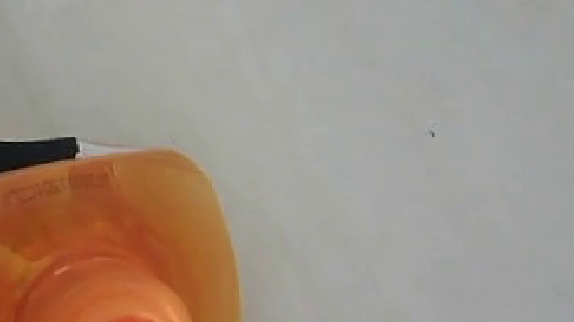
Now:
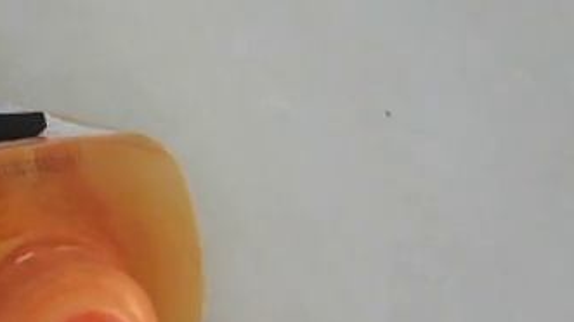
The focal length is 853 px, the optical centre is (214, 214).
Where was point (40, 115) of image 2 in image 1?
[73, 139]
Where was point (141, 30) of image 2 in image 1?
[174, 45]
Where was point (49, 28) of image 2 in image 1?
[84, 49]
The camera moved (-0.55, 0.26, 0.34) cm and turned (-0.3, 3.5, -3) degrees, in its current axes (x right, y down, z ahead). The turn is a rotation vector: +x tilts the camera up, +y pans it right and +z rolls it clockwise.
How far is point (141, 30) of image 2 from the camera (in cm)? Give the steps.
In image 1: (174, 45)
Lens distortion: small
With the camera's turn undone = (174, 45) rotated by (0.3, -3.5, 3) degrees = (131, 36)
Disparity in x = 131 - 141 = -10 px
Pixels from centre = 131 - 214 = -83 px
Depth = (focal length * move right - pixels from centre * move ahead) / disparity = (853 * (-0.55) - (-83) * 0.34) / (-10) = (-469.15 - (-28.22)) / (-10) = -440.93 / (-10) = 44.1 cm
